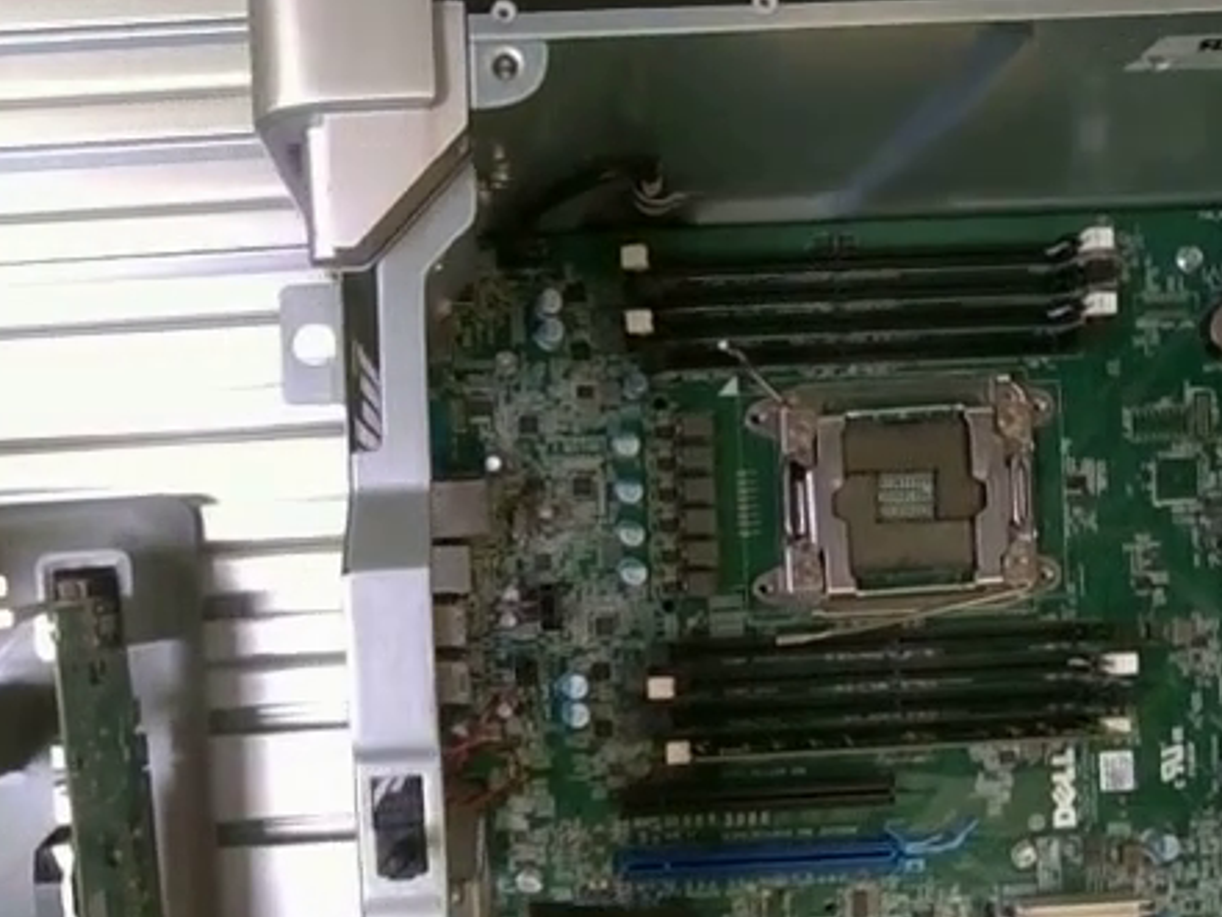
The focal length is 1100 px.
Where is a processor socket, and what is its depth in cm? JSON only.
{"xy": [913, 505], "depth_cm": 35.4}
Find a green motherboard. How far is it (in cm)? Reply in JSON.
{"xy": [888, 638], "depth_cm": 35.3}
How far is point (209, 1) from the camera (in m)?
0.374
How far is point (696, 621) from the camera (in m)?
0.356
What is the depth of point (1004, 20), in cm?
21.2
